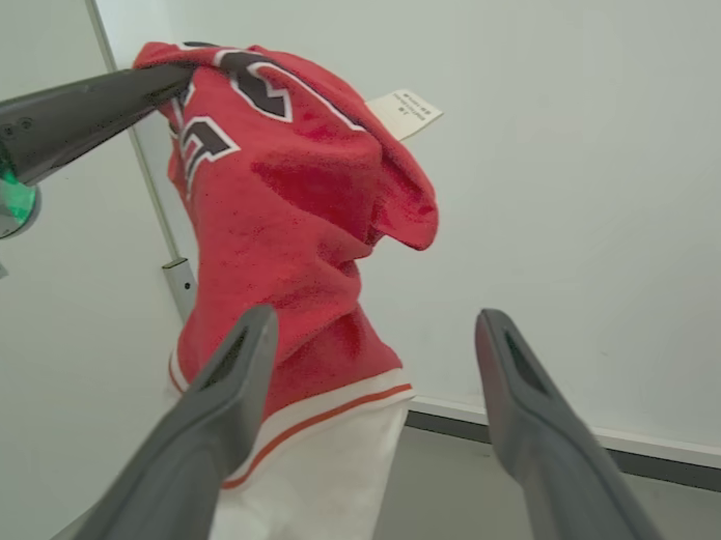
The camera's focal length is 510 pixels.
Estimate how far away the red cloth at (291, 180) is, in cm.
19.9
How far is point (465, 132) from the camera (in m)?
0.659
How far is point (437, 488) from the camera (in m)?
0.811
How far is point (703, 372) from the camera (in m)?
0.631
